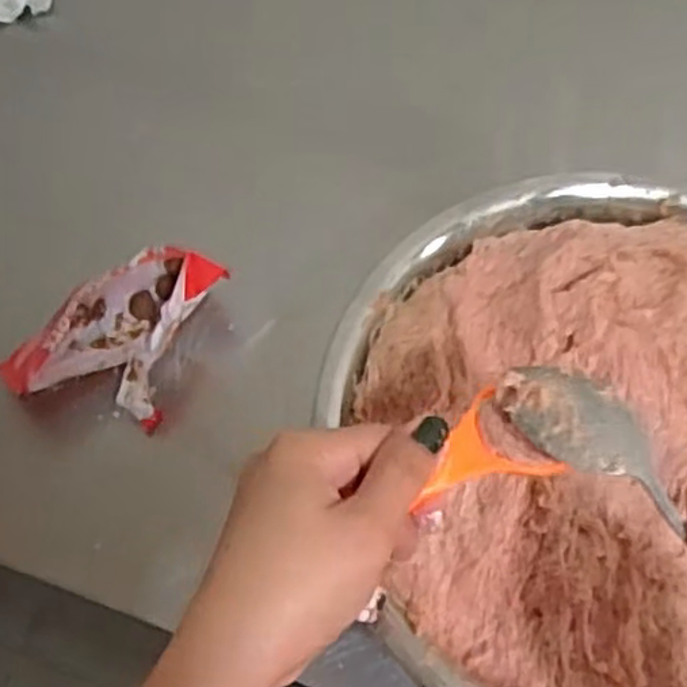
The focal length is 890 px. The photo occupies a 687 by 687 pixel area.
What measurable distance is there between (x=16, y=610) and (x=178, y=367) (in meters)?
0.911

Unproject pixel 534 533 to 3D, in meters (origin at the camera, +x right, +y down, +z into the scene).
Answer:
(0.087, 0.087, 0.409)

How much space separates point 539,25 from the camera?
2.310 ft

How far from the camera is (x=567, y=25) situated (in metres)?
0.703

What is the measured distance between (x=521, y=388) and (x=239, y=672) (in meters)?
0.137

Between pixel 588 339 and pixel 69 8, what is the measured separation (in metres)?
0.487

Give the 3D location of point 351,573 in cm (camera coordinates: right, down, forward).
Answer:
(0.3, 7.4, 28.4)

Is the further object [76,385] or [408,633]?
[76,385]

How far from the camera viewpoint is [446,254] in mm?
474

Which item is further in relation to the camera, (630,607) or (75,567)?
(75,567)

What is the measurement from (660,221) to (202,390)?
281 millimetres

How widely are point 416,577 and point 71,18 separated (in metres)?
0.519

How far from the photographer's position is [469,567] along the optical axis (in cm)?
41.4

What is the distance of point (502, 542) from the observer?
1.340 ft

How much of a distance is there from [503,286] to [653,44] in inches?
13.45

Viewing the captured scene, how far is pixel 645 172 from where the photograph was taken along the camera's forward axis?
25.76 inches

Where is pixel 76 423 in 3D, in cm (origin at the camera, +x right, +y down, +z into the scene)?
(-16.8, 5.0, 55.3)

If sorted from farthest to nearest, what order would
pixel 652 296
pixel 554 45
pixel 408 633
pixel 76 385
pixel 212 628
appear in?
pixel 554 45 → pixel 76 385 → pixel 652 296 → pixel 408 633 → pixel 212 628

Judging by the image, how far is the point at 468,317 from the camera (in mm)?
456

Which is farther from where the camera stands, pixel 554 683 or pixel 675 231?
pixel 675 231

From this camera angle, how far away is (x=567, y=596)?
0.408m

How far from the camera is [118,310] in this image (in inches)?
22.16

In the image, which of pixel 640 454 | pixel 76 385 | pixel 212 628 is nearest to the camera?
pixel 212 628
